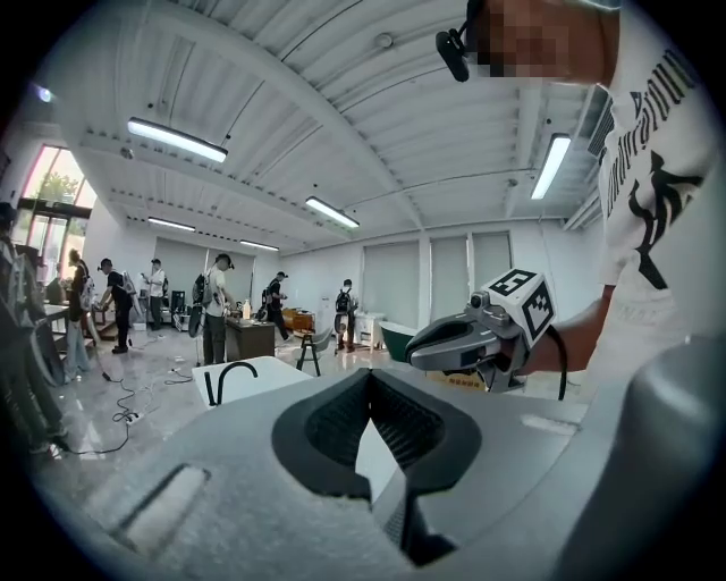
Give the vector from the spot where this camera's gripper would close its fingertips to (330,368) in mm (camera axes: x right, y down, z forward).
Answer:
(-596, 1358, 2665)

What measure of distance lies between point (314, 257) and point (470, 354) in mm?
5430

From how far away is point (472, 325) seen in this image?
199 millimetres

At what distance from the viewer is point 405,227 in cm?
377.1

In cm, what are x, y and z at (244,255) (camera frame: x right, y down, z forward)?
(-393.1, -101.9, 489.4)

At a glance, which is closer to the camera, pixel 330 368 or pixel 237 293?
pixel 330 368

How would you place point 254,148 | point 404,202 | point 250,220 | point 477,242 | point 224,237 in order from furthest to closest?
point 224,237, point 250,220, point 477,242, point 404,202, point 254,148

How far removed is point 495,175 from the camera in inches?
62.21

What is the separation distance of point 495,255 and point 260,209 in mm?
5032

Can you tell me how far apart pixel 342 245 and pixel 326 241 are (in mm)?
542

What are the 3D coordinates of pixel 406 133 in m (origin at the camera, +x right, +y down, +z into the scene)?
(0.457, -1.676, 1.466)

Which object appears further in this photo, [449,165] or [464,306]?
[464,306]

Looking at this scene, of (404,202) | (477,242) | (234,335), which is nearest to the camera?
(234,335)

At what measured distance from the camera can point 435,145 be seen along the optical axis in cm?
157.6

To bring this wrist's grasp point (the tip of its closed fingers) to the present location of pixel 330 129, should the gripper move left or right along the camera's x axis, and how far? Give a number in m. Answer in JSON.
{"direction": "left", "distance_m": 0.330}

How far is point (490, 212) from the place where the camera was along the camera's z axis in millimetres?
2752

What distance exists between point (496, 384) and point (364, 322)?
374.0 centimetres

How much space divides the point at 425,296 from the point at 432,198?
2029 millimetres

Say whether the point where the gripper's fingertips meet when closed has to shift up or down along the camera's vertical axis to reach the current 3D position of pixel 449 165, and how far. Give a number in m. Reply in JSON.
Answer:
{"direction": "up", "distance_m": 1.667}

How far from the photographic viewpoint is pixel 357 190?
2619mm

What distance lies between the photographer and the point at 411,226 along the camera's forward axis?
3699mm

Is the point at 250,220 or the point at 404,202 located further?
the point at 250,220

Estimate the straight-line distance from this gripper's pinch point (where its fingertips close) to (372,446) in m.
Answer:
0.800

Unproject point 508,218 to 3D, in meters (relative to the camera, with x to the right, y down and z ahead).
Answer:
(2.768, -1.319, 2.588)

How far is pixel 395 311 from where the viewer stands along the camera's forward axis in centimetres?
408.1

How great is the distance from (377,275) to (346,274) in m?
0.870

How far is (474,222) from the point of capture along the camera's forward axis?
3133mm
